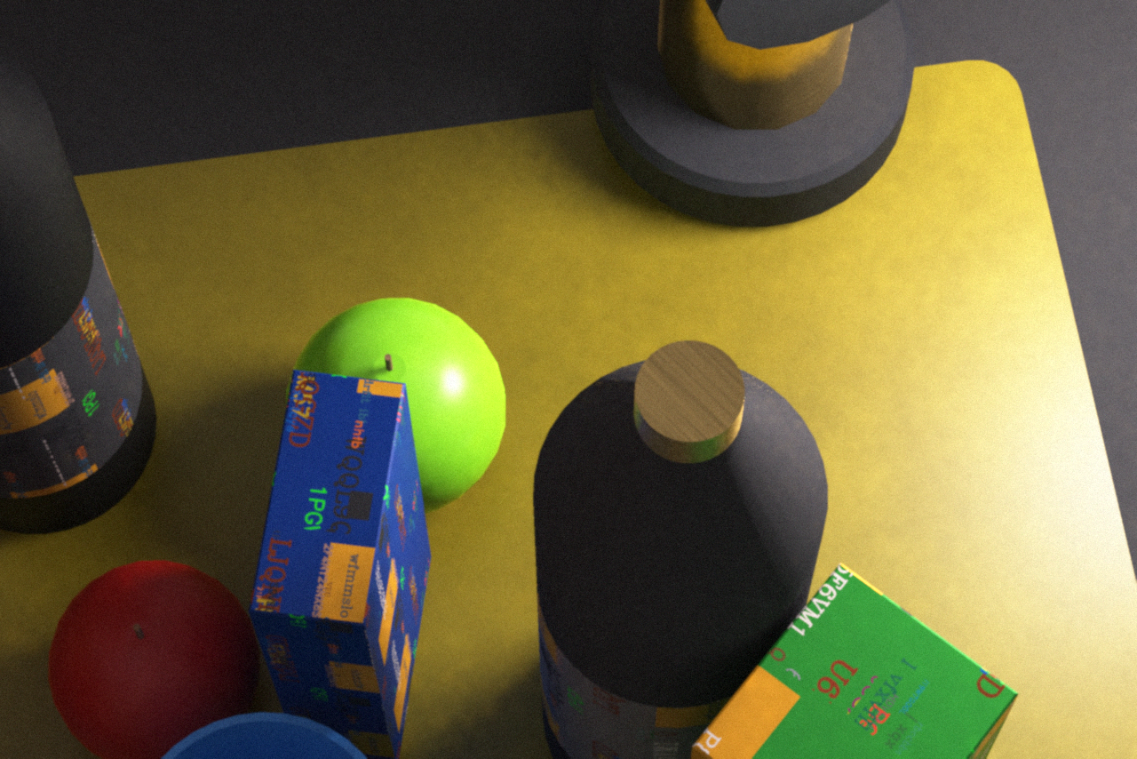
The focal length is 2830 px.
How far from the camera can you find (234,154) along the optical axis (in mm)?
1148

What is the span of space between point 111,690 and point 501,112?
303 mm

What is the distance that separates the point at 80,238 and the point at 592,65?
0.269 meters

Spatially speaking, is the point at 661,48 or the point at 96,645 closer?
the point at 96,645

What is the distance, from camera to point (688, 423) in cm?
76.5

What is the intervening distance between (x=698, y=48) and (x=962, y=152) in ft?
0.458

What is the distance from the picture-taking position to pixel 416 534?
1013 mm

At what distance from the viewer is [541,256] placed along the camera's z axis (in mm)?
1129

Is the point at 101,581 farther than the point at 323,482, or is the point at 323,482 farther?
the point at 101,581

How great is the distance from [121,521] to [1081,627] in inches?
14.50

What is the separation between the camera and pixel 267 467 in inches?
43.08

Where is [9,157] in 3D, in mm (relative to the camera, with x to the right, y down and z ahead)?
(-172, -68, 868)

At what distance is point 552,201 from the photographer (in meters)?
1.138

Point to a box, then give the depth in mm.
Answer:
(344, 560), 897 mm

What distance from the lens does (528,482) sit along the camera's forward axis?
1091 millimetres

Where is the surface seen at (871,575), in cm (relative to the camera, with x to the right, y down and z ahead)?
(11.6, 7.5, 107.6)

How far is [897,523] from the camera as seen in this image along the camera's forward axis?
108.4 centimetres

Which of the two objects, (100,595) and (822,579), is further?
(822,579)
